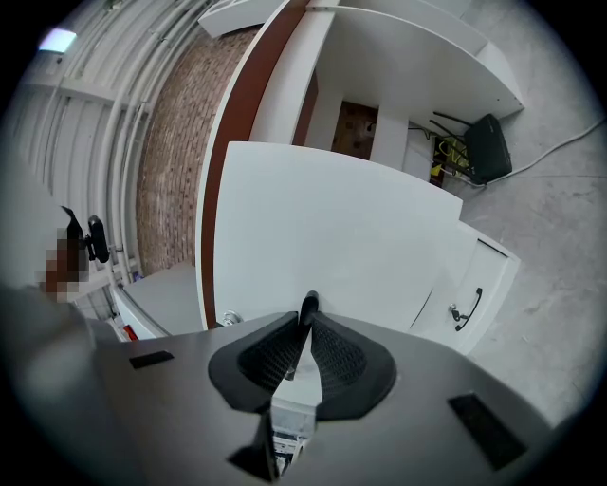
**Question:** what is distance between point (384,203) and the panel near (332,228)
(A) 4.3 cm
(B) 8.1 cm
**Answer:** A

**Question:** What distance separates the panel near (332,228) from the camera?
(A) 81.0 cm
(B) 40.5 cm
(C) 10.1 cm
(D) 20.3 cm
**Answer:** C

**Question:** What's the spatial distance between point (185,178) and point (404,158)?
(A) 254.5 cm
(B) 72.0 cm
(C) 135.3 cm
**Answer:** C

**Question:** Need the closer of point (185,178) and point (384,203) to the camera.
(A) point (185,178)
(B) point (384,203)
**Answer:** B

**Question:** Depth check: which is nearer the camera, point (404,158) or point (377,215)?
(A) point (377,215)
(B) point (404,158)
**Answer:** A

